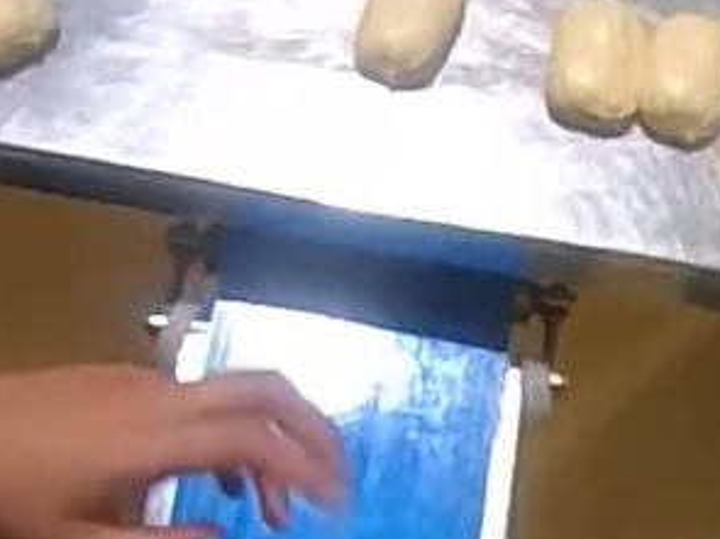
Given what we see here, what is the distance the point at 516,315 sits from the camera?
804mm

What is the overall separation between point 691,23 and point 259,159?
0.220 m

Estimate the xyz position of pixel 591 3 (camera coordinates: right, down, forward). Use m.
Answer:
(0.114, -0.131, 0.733)

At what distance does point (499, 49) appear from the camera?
729mm

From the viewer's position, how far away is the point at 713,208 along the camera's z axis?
0.694m

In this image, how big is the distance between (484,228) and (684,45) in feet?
0.438

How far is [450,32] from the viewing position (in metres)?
0.722

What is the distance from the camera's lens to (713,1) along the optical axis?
0.739m

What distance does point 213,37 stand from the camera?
740 millimetres

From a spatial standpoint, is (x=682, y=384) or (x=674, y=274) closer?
(x=674, y=274)

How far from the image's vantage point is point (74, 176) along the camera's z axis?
0.727 metres

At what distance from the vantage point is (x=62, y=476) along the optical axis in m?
0.536

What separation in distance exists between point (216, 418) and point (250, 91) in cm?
24.0

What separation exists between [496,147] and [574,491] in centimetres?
85.4

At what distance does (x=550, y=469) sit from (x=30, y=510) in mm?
1041

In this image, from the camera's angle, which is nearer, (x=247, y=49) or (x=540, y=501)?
(x=247, y=49)

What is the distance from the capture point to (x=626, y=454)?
4.871ft

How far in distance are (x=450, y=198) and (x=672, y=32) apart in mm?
136

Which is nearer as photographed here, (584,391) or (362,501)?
(362,501)

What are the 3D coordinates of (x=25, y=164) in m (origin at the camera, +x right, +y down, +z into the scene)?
(-0.161, -0.051, 0.724)

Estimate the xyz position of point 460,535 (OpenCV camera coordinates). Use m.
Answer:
(0.049, 0.131, 0.744)
